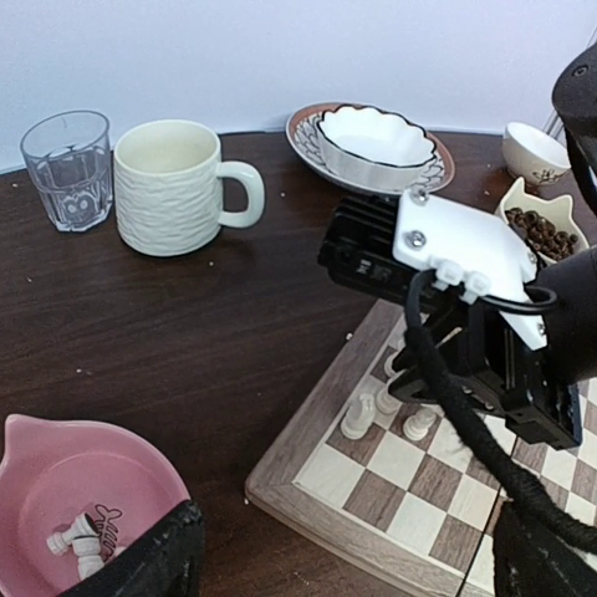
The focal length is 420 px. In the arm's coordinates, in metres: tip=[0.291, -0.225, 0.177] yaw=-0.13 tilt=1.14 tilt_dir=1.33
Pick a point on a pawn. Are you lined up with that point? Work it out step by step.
Pawn: at (361, 413)
Where the gripper would land, going straight down: (288, 573)
Gap right in the image ≈ 0.033 m
Gap up in the image ≈ 0.091 m
Image right, in the arm's axes = (cos(yaw), sin(yaw)) = (cos(-0.13), sin(-0.13)) = (0.992, -0.130)
Image up, in the arm's axes = (-sin(yaw), cos(yaw)) = (0.130, 0.992)
Move = gap right * image right + gap up * image up = 0.033 * (0.992, -0.130) + 0.091 * (0.130, 0.992) = (0.045, 0.086) m
New position = tip + move = (0.291, -0.225) + (0.045, 0.086) = (0.336, -0.139) m
Distance to move = sqrt(0.045^2 + 0.086^2) = 0.097 m
Lined up (within 0.02 m)? 0.097 >= 0.02, so no
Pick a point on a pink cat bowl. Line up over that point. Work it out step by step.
Pink cat bowl: at (65, 469)
Where the gripper would land, going straight down: (288, 573)
Gap right in the image ≈ -0.146 m
Gap up in the image ≈ 0.038 m
Image right, in the arm's axes = (cos(yaw), sin(yaw)) = (cos(-0.13), sin(-0.13)) = (0.992, -0.130)
Image up, in the arm's axes = (-sin(yaw), cos(yaw)) = (0.130, 0.992)
Move = gap right * image right + gap up * image up = -0.146 * (0.992, -0.130) + 0.038 * (0.130, 0.992) = (-0.140, 0.057) m
New position = tip + move = (0.291, -0.225) + (-0.140, 0.057) = (0.151, -0.168) m
Distance to move = sqrt((-0.140)^2 + 0.057^2) = 0.151 m
Lined up before moving (within 0.02 m)? 0.151 >= 0.02, so no
